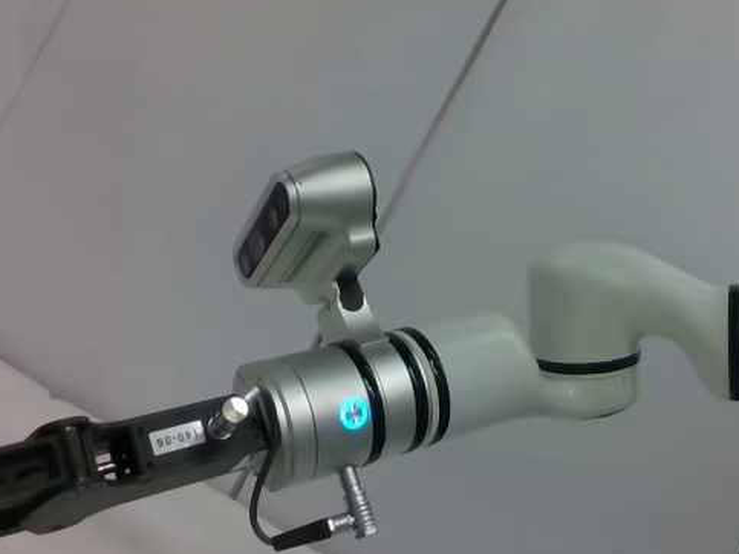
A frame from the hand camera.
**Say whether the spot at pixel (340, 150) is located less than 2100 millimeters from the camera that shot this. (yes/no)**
Yes

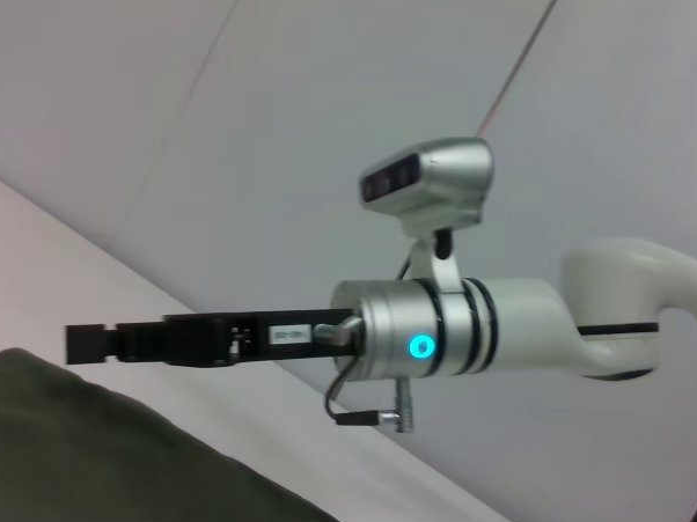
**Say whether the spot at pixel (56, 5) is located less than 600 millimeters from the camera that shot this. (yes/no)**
No

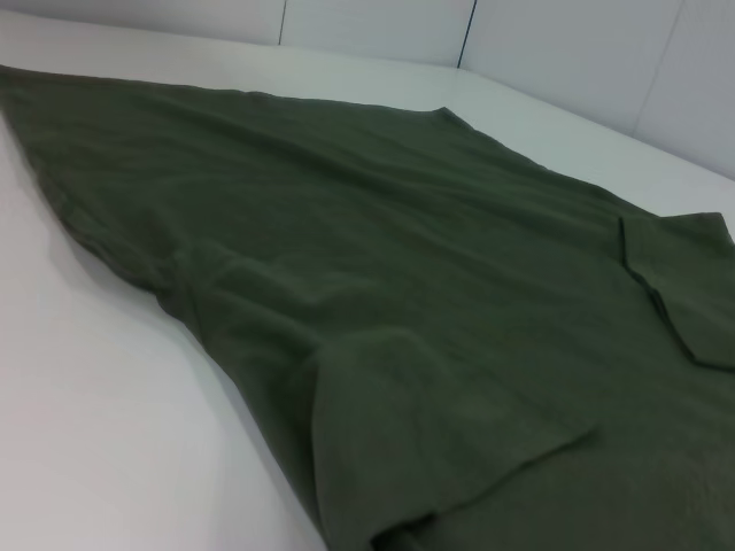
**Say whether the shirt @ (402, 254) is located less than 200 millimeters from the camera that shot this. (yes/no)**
No

